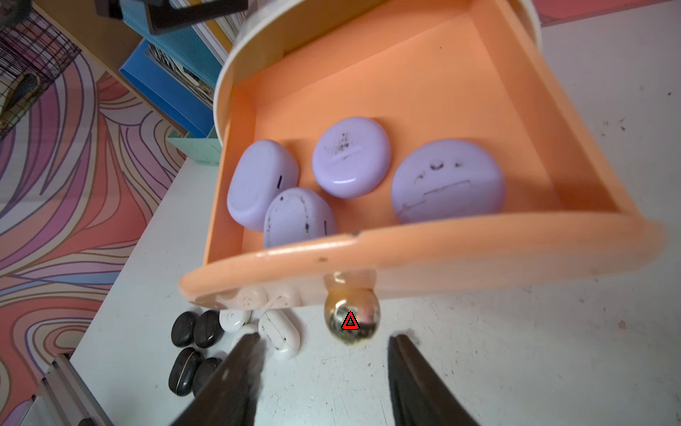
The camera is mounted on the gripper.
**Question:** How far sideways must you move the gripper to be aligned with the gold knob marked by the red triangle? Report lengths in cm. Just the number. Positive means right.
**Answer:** +0.8

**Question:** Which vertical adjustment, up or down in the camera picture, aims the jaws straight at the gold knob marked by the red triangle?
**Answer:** up

